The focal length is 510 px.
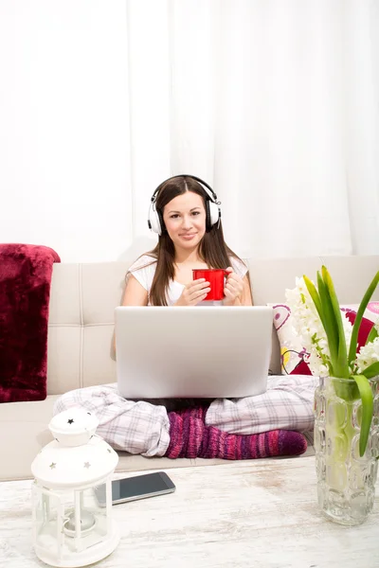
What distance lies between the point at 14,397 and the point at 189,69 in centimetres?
146

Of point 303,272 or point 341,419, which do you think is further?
point 303,272

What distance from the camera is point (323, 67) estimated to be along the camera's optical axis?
7.44ft

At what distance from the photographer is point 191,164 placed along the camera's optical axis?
7.07 feet

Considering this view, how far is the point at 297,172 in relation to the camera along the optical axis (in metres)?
2.28

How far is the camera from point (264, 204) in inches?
88.6

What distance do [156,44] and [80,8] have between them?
0.34 meters

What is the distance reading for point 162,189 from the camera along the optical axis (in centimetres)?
190

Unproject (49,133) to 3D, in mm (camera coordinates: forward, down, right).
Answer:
(2098, -617, -574)

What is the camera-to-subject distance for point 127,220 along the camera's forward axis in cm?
218

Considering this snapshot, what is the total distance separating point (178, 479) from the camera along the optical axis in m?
0.92

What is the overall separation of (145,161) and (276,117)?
0.61 metres

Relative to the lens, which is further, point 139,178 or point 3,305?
point 139,178

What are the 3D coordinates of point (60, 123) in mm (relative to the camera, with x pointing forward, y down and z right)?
(2102, -661, -533)

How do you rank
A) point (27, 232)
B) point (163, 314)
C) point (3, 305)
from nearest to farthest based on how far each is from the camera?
point (163, 314), point (3, 305), point (27, 232)

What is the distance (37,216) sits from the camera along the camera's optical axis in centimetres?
211

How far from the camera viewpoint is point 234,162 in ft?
7.16

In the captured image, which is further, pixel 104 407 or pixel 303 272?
pixel 303 272

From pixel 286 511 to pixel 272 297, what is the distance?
113cm

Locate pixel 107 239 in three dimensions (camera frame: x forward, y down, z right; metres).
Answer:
(2.17, -0.19, -0.35)

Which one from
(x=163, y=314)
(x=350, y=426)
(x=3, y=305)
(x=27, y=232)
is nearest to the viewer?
(x=350, y=426)

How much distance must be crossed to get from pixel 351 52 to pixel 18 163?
5.00ft

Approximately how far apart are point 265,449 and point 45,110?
5.28 feet
